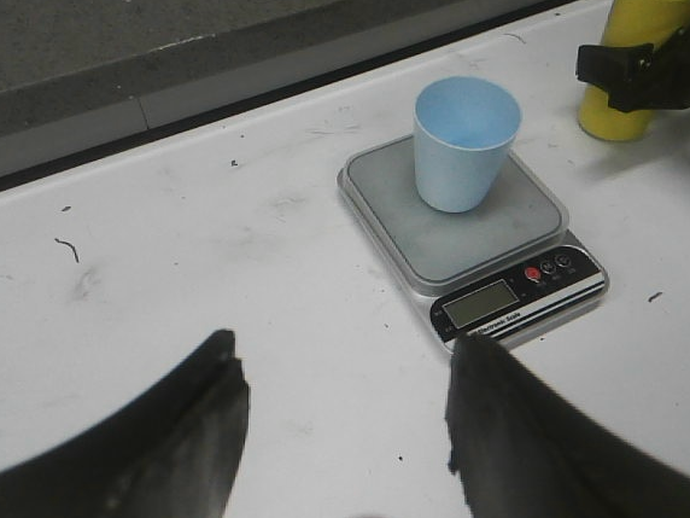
width across the cup:
0.067 m.
distance camera to the bottle:
0.445 m.
the cup end-to-end length:
0.098 m.
